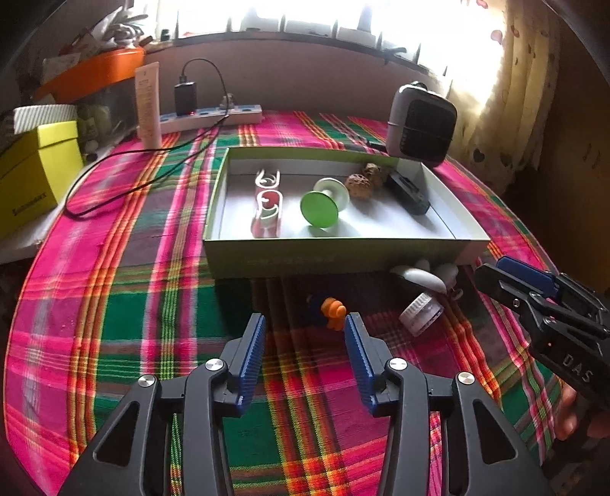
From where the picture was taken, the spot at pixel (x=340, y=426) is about ten centimetres away.
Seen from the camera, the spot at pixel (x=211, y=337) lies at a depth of thirteen centimetres.
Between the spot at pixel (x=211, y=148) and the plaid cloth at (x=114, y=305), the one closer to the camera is the plaid cloth at (x=114, y=305).
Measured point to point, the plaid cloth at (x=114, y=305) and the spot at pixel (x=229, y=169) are seventeen centimetres apart.
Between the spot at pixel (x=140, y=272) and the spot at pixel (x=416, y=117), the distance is thirty-nine centimetres.
